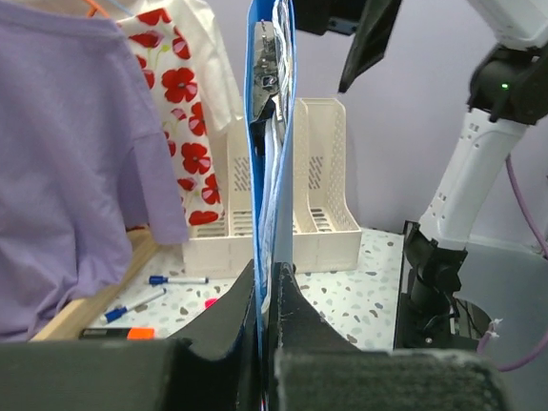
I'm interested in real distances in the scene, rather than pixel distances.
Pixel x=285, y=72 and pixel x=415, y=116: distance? Approximately 717 millimeters.
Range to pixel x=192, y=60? Approximately 612 millimeters.
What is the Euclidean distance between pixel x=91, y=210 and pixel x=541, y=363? Approximately 710 millimeters.
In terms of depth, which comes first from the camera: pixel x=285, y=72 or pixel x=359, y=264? Pixel x=285, y=72.
